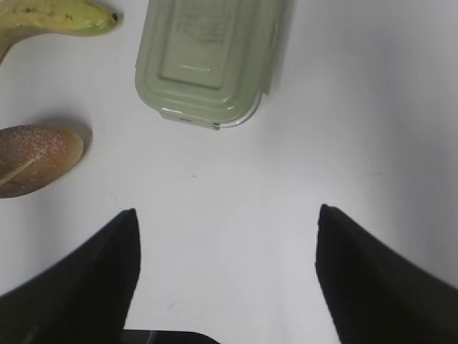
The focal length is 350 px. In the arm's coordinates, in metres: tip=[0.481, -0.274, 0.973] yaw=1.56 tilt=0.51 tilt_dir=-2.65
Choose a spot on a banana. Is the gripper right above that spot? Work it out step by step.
Banana: at (24, 18)
Going straight down, the gripper lands at: (278, 192)
Error right in the picture ~ -0.237 m
Error up in the picture ~ 0.161 m
Picture right, in the arm's axes = (cos(yaw), sin(yaw)) = (cos(1.56), sin(1.56)) = (0.011, 1.000)
Picture up, in the arm's axes = (-sin(yaw), cos(yaw)) = (-1.000, 0.011)
Move = error right * picture right + error up * picture up = -0.237 * (0.011, 1.000) + 0.161 * (-1.000, 0.011) = (-0.164, -0.235) m
New position = tip + move = (0.481, -0.274) + (-0.164, -0.235) = (0.317, -0.509) m
Distance to move = sqrt((-0.164)**2 + (-0.235)**2) = 0.287 m
Lined up (within 0.02 m)? 0.287 >= 0.02, so no
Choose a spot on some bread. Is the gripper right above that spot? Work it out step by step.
Bread: at (37, 154)
Going straight down, the gripper lands at: (278, 192)
Error right in the picture ~ -0.208 m
Error up in the picture ~ 0.033 m
Picture right, in the arm's axes = (cos(yaw), sin(yaw)) = (cos(1.56), sin(1.56)) = (0.011, 1.000)
Picture up, in the arm's axes = (-sin(yaw), cos(yaw)) = (-1.000, 0.011)
Move = error right * picture right + error up * picture up = -0.208 * (0.011, 1.000) + 0.033 * (-1.000, 0.011) = (-0.035, -0.208) m
New position = tip + move = (0.481, -0.274) + (-0.035, -0.208) = (0.446, -0.482) m
Distance to move = sqrt((-0.035)**2 + (-0.208)**2) = 0.211 m
Lined up (within 0.02 m)? 0.211 >= 0.02, so no
